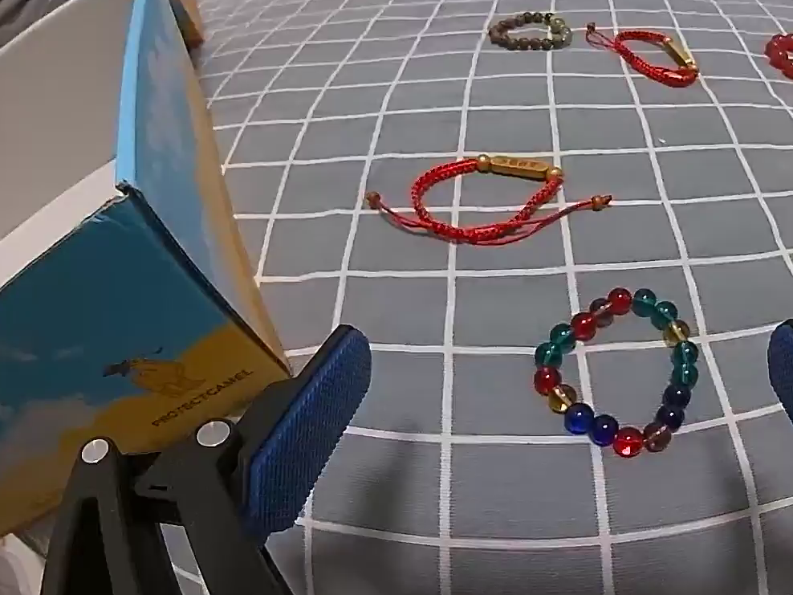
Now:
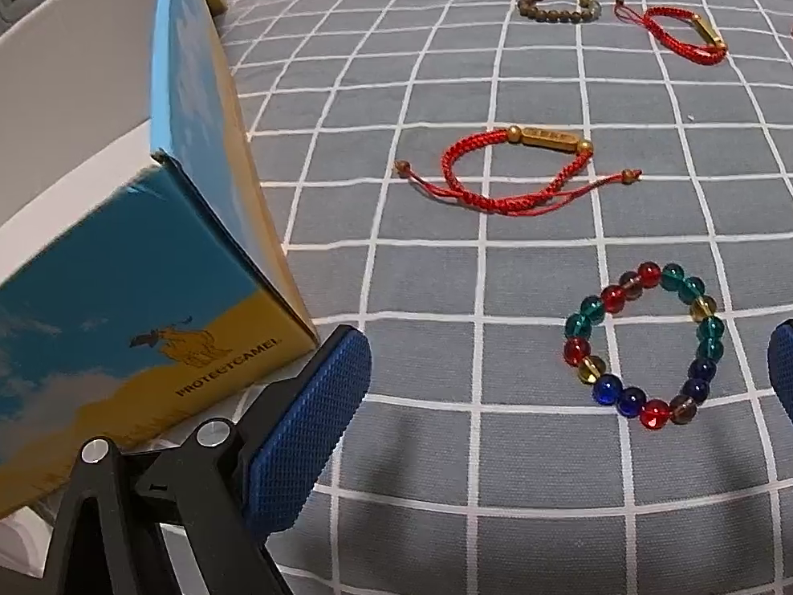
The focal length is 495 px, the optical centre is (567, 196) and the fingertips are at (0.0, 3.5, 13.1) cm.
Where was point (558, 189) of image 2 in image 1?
[528, 217]
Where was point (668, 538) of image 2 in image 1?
[646, 566]
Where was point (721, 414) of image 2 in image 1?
[698, 440]
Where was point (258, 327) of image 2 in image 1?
[229, 358]
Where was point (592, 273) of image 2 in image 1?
[562, 301]
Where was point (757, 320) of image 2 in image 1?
[733, 343]
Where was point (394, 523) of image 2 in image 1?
[367, 555]
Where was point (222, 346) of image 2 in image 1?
[195, 377]
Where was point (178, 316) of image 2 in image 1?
[149, 347]
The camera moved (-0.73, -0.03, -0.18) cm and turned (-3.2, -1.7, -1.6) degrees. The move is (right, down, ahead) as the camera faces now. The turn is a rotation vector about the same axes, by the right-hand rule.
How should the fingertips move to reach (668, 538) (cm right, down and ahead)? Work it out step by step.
In image 1: (646, 566)
Lens distortion: too large to triangulate
Depth by eye ≈ 12.7 cm
Right of the camera ≈ 3.2 cm
Down from the camera ≈ 10.8 cm
Offset = (right, down, depth) - fingertips = (3.2, 10.8, 12.7) - (0.0, 3.5, 13.1) = (3.2, 7.3, -0.4) cm
Between the fingers? no
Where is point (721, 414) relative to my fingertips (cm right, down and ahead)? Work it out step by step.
In image 1: (698, 440)
Lens distortion: too large to triangulate
Depth by eye ≈ 15.7 cm
Right of the camera ≈ 5.5 cm
Down from the camera ≈ 7.7 cm
Offset = (right, down, depth) - fingertips = (5.5, 7.7, 15.7) - (0.0, 3.5, 13.1) = (5.5, 4.2, 2.6) cm
Between the fingers? no
